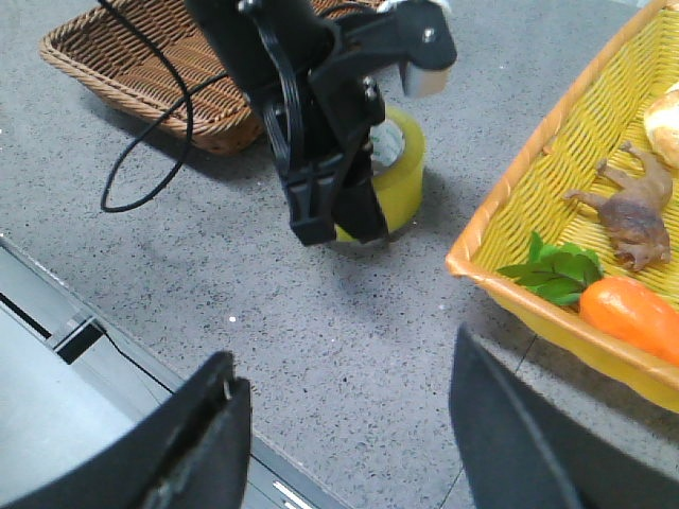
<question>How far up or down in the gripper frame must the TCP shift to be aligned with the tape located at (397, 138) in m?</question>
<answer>up by 0.007 meters</answer>
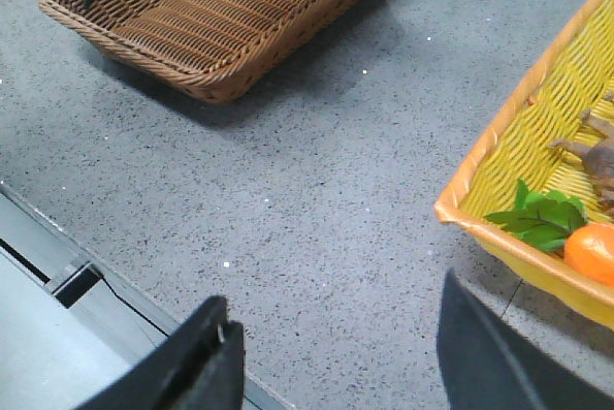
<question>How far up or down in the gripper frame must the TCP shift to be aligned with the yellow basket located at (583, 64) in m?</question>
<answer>up by 0.018 meters</answer>
